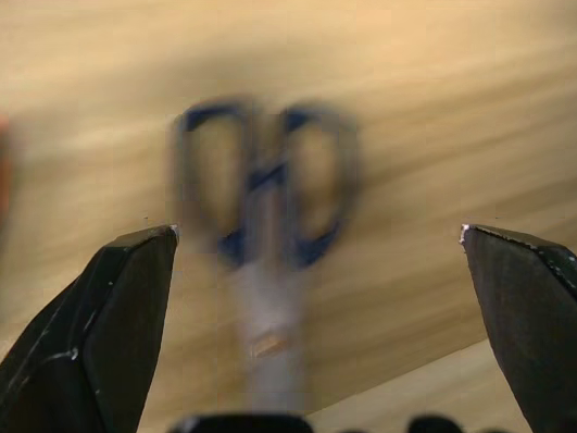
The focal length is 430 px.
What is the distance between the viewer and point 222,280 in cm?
18.0

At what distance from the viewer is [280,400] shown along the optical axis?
0.552 ft

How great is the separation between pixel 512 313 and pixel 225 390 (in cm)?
11.6

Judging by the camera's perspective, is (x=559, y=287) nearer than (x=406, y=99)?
Yes

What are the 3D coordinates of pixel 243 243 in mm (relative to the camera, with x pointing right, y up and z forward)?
(-19, -11, 186)

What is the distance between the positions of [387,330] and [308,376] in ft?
0.128

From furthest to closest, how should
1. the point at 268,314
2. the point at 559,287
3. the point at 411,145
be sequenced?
the point at 411,145 > the point at 268,314 > the point at 559,287

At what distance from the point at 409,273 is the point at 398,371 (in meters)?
0.042

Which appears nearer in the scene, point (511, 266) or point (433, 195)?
point (511, 266)

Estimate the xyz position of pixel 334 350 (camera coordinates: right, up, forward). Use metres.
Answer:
(0.019, -0.055, 0.178)

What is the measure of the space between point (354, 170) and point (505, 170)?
0.081m

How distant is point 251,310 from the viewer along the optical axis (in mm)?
177

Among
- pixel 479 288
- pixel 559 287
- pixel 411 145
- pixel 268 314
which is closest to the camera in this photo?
pixel 559 287

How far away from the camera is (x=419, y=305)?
0.188 metres

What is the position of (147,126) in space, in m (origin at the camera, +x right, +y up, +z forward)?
(-0.066, 0.042, 0.199)

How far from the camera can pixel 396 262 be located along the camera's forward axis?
19.3 cm

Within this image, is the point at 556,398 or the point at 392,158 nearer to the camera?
the point at 556,398

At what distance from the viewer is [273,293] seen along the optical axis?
0.181m

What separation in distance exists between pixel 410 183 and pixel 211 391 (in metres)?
0.128

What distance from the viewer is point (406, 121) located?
0.719ft

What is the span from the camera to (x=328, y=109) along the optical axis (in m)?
0.215

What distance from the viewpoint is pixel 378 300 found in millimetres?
186

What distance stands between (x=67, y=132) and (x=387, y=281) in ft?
0.522
